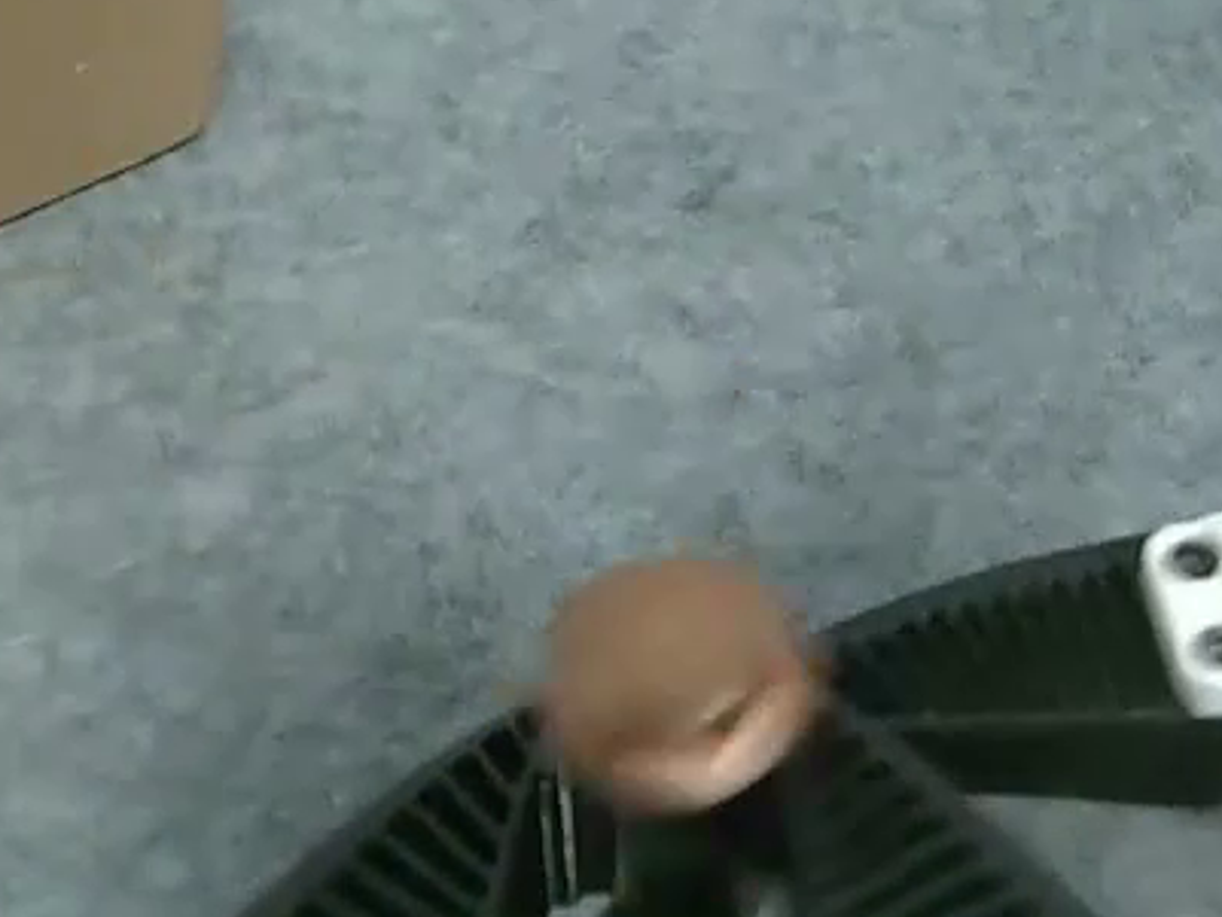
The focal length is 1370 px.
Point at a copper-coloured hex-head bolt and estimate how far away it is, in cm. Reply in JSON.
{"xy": [687, 686], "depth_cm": 11.6}
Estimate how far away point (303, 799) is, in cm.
26.8
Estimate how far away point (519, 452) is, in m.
0.333
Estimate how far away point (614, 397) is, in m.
0.353
